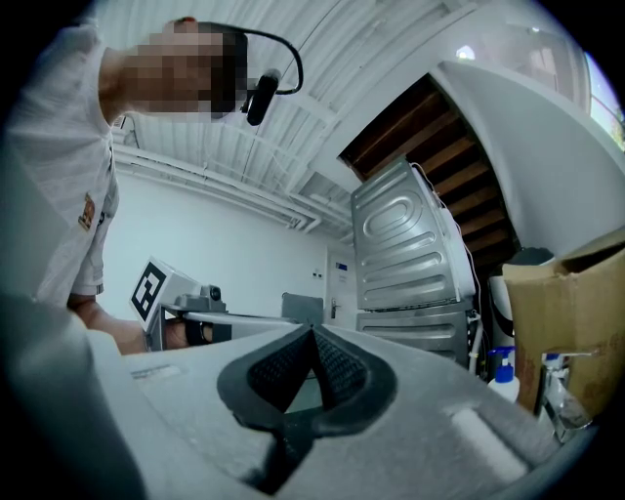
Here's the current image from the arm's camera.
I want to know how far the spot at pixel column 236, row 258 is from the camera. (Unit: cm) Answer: About 188.4 cm from the camera.
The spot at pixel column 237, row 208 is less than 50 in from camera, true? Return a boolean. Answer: false
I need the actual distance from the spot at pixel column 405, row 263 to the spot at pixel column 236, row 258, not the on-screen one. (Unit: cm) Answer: Estimated: 195.0 cm.
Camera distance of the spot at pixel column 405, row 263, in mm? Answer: I'd estimate 592 mm.
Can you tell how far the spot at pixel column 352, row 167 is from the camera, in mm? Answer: Estimated at 1555 mm.
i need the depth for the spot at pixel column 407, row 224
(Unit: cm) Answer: It's 62.9 cm away.
